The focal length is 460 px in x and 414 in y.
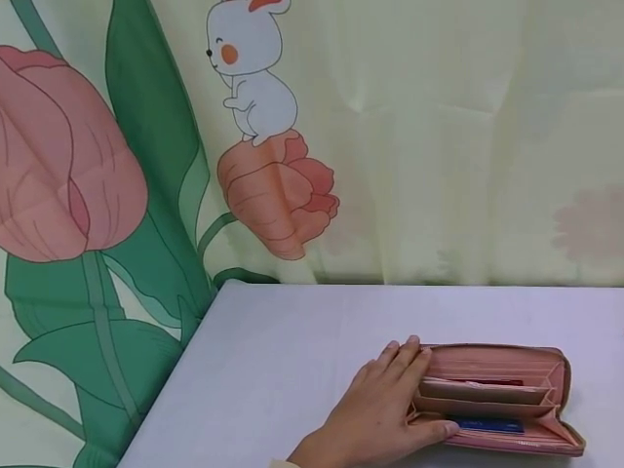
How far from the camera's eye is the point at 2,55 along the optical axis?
538mm

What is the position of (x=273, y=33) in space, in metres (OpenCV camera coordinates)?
(-0.045, -0.271, 0.595)

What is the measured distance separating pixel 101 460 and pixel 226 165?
17.94 inches

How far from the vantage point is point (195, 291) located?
0.774 metres

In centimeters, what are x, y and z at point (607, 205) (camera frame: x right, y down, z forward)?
(41.6, -4.5, 61.3)

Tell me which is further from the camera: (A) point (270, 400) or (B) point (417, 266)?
(B) point (417, 266)

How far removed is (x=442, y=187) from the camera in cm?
65.7

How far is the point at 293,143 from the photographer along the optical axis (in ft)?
2.261

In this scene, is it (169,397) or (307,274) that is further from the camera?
(307,274)

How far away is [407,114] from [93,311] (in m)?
0.498

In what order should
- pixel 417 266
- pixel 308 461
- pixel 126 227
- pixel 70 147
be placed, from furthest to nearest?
pixel 417 266 → pixel 126 227 → pixel 70 147 → pixel 308 461

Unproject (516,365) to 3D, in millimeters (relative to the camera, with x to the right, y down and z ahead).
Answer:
(242, 172, 507)

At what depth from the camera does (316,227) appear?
2.578 feet

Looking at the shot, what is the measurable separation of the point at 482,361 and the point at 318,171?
1.270 feet

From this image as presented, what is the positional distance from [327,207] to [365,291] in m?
0.176

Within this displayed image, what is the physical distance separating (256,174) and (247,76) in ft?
0.471

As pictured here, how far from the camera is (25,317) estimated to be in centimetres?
53.1

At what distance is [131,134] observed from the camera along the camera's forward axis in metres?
0.668

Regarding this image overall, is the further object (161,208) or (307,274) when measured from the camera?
(307,274)

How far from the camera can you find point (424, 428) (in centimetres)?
43.7

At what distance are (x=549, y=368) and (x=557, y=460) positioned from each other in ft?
0.364

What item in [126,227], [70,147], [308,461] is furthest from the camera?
[126,227]

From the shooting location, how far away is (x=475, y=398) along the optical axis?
488 mm
